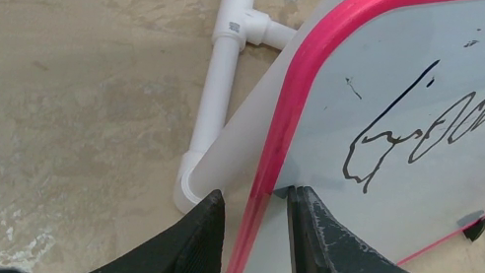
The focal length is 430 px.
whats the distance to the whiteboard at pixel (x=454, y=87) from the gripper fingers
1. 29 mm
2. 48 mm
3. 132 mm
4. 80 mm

4

